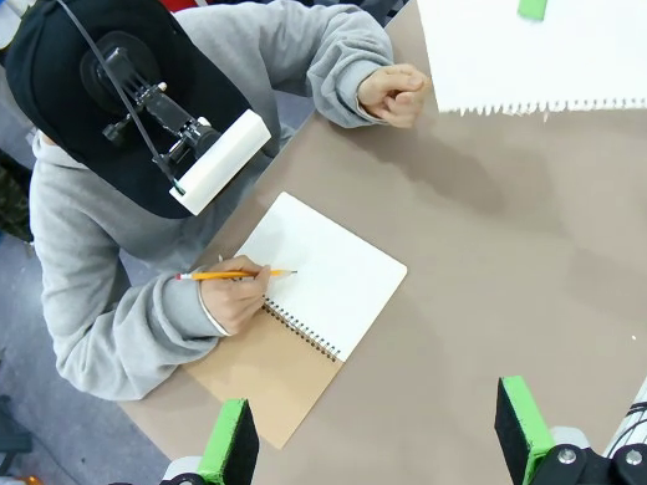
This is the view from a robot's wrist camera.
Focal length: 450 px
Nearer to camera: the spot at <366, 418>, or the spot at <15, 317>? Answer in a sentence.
Measured from the camera, the closer of the spot at <366, 418> and the spot at <15, 317> is the spot at <366, 418>.

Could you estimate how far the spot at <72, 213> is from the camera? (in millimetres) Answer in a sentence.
Relative to the camera, the spot at <72, 213> sits at a depth of 532mm.

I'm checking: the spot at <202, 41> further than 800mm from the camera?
no

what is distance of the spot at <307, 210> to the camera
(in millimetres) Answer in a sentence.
The distance between the lens and the spot at <307, 210> is 611mm.

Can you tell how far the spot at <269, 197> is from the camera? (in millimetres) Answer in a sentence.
The spot at <269, 197> sits 634mm from the camera.

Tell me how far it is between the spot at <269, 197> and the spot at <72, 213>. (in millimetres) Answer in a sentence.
The spot at <269, 197> and the spot at <72, 213> sit about 275mm from each other.

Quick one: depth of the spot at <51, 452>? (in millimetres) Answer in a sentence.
The spot at <51, 452> has a depth from the camera of 1515mm.

